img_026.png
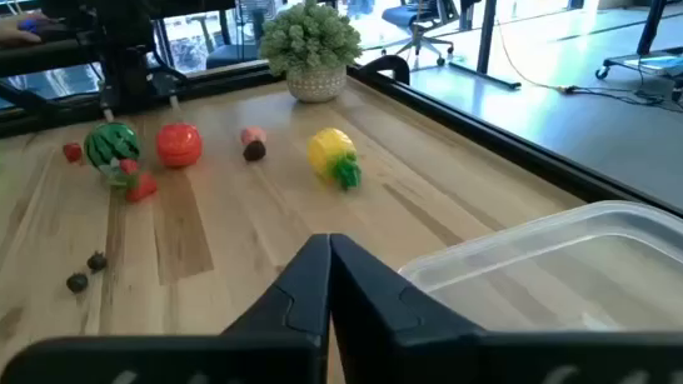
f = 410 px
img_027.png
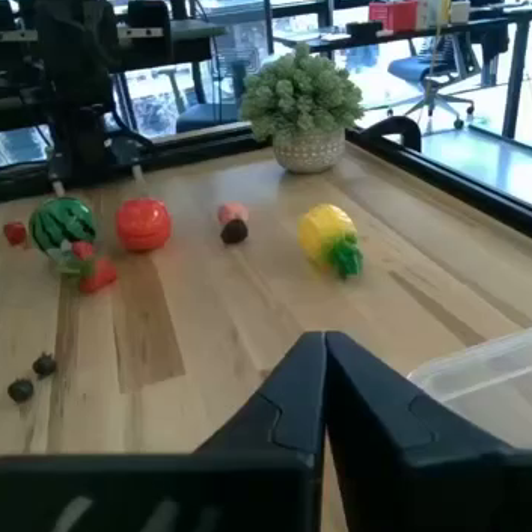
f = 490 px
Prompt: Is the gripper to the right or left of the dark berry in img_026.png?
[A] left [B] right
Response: B

